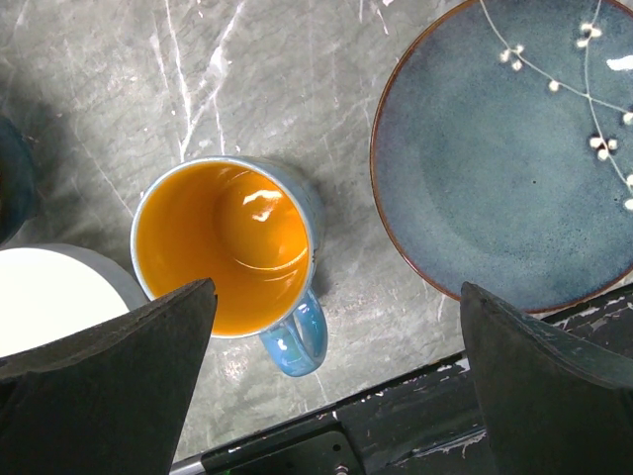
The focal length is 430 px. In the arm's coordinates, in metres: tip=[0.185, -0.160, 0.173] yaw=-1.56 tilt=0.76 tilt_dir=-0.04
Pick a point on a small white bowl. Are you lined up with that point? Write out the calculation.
Small white bowl: pixel (25, 298)
Where the gripper would land if lowered vertically: (334, 234)
Gap right in the image ≈ -0.186 m
Gap up in the image ≈ -0.034 m
Image right, in the arm's axes = (cos(yaw), sin(yaw)) = (cos(-1.56), sin(-1.56)) = (0.011, -1.000)
Image up, in the arm's axes = (-sin(yaw), cos(yaw)) = (1.000, 0.011)
Move = gap right × image right + gap up × image up = -0.186 × (0.011, -1.000) + (-0.034) × (1.000, 0.011) = (-0.036, 0.186) m
Goal = tip + move = (0.185, -0.160) + (-0.036, 0.186) = (0.149, 0.026) m
Distance to move = √((-0.036)² + 0.186²) = 0.189 m
Lined up (within 0.02 m)? 0.189 ≥ 0.02, so no
